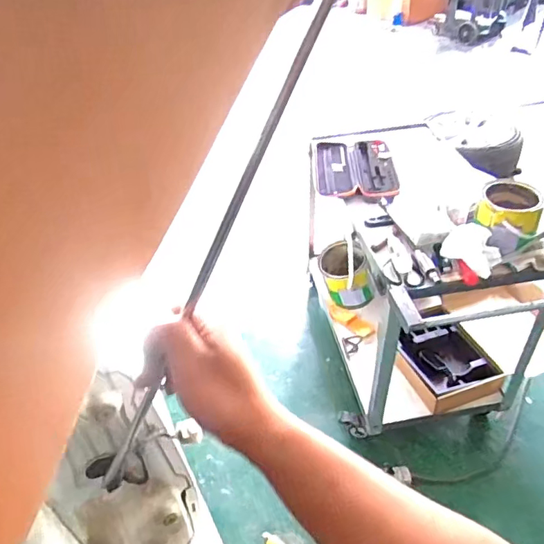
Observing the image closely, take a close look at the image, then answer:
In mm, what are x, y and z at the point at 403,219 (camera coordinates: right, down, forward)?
(371, -149, 1465)

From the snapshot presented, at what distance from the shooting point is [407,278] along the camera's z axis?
131.4 cm

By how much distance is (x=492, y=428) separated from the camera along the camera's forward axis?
5.747 ft

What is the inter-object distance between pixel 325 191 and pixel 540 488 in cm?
109.5

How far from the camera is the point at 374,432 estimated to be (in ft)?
5.403

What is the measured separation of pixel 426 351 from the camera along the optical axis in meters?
1.804

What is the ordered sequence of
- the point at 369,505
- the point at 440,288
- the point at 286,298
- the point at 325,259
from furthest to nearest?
the point at 286,298 → the point at 325,259 → the point at 440,288 → the point at 369,505

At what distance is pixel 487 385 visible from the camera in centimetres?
167.5

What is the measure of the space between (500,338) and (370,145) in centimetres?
77.9

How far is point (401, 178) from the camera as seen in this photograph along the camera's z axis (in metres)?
1.609

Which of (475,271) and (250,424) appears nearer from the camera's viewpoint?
(250,424)

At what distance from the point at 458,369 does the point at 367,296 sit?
1.485 feet

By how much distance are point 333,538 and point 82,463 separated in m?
0.383

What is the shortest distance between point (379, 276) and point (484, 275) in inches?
10.03

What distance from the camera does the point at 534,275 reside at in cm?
129.3

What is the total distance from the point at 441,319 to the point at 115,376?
1454 millimetres

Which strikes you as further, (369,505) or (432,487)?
(432,487)

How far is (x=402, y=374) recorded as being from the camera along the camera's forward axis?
5.567 feet

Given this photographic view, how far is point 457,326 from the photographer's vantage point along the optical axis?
179.2 centimetres

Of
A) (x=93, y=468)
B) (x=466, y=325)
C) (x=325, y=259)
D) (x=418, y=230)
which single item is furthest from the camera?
(x=466, y=325)

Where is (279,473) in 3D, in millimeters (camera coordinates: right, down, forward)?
(6, 151, 389)

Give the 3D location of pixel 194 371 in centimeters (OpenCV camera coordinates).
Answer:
(-5.8, 7.4, 38.8)
